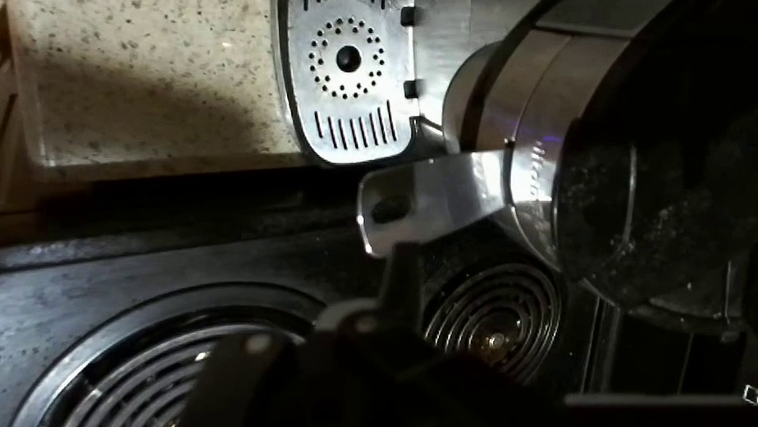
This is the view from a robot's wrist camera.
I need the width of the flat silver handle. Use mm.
25 millimetres.
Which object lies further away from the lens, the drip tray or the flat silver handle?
The drip tray.
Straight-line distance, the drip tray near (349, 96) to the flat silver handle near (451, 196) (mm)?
278 millimetres.
